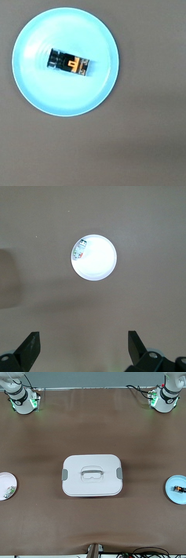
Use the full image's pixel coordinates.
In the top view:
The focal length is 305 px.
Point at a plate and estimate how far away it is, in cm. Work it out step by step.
Position in the image: (42, 94)
Edges: (65, 8), (65, 116)
Size in pixels = 116 - 8 = 108 px
True size ≈ 18.5 cm
Distance = focal length × true size / size in pixels = 305 × 18.5 / 108 = 52.2 cm
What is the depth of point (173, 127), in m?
0.564
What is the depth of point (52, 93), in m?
0.552
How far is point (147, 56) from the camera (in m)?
0.540
